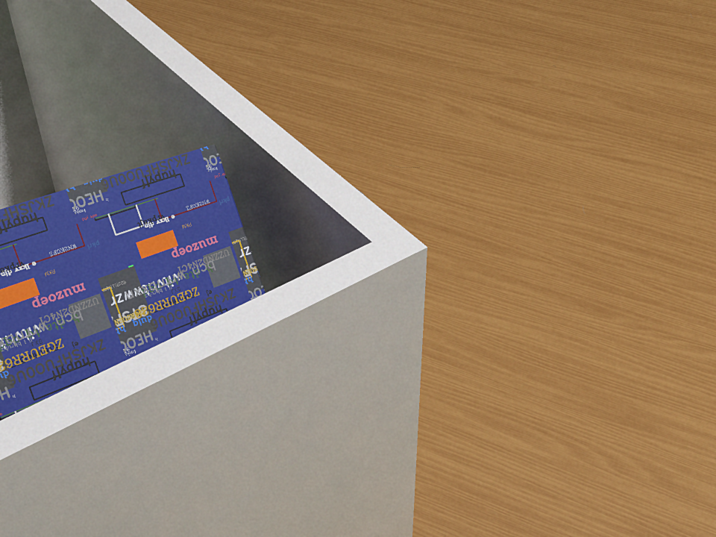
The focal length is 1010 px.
<question>Tell me the distance between the camera and the spot at <596, 84>. (in centimetres) Tell me briefly.</question>
<answer>It's 85.0 centimeters away.</answer>
<question>The spot at <64, 402> — depth in centimetres? Tell me briefly.</question>
<answer>30.0 centimeters from the camera.</answer>
<question>distance camera the spot at <421, 465>
(in centimetres) Tell me briefly.</question>
<answer>That's 55.6 centimeters.</answer>
<question>Depth to the spot at <541, 245>, please. (in centimetres) Tell me briefly.</question>
<answer>The depth is 69.5 centimeters.</answer>
<question>Work out how far the spot at <213, 498> is from the camera's viewpoint. (in centimetres) Tell me briefly.</question>
<answer>The depth is 35.7 centimeters.</answer>
<question>What distance separates the spot at <424, 177> from the spot at <80, 491> in centimetres? Tell me briefly.</question>
<answer>Around 48.2 centimeters.</answer>
